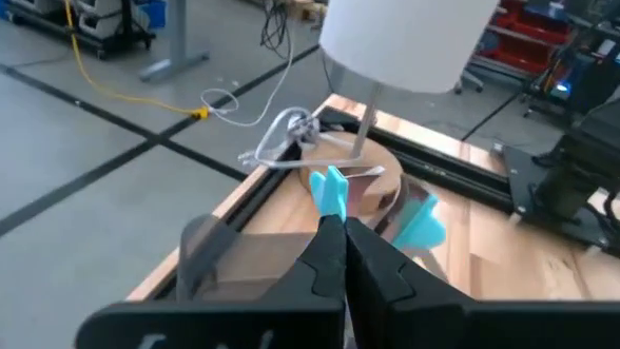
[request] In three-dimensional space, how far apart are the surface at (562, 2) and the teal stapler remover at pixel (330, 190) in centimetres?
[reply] Around 440 cm.
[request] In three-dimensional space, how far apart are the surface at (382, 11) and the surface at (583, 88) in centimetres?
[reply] Around 397 cm.
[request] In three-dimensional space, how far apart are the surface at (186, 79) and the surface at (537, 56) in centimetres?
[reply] Around 359 cm.
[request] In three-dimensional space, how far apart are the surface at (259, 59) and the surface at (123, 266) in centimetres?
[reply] Around 231 cm.
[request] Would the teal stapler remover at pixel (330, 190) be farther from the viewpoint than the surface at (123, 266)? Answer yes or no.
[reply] No.
